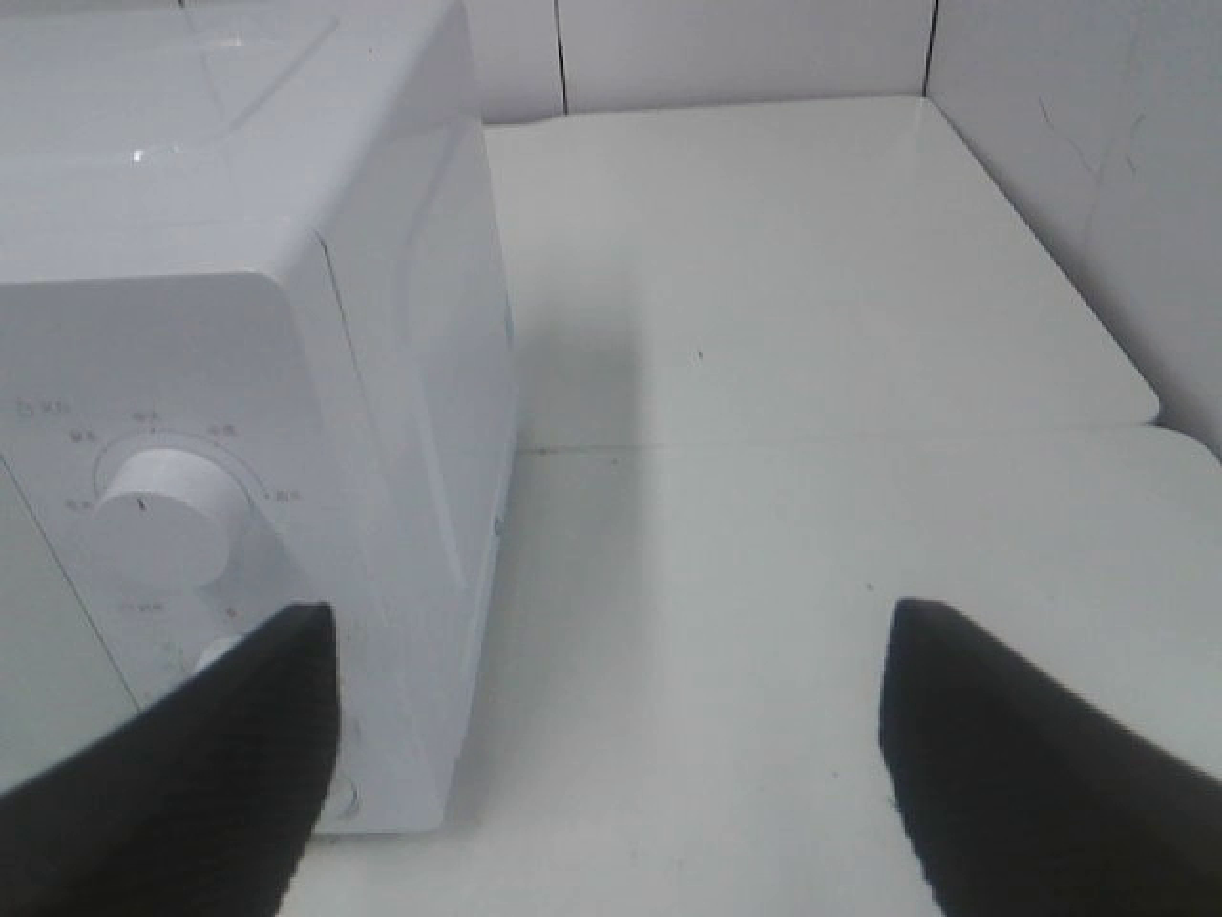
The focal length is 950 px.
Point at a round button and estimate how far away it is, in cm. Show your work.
Position in the image: (172, 514)
Edge pixels: (141, 583), (197, 455)
Size in the image = sqrt((197 - 141)^2 + (583 - 455)^2) = 140 px
True size: about 4.0 cm
Depth = focal length * true size / size in the image = 950 * 4.0 / 140 = 27.1 cm
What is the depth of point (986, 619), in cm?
45.9
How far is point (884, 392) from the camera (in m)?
0.609
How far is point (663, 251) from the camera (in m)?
0.780
